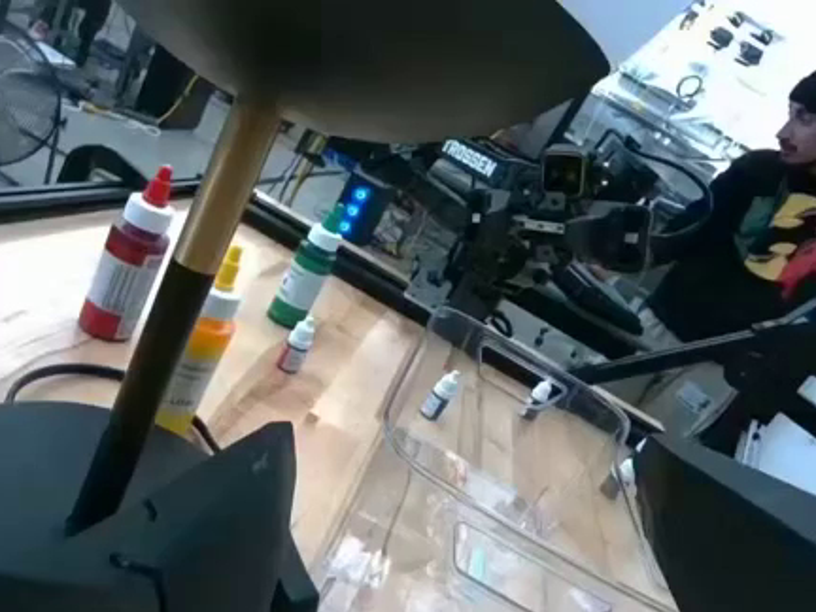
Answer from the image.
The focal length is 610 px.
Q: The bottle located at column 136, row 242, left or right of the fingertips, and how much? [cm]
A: Best guess: 19.2cm left.
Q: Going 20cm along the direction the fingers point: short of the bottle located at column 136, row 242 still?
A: yes
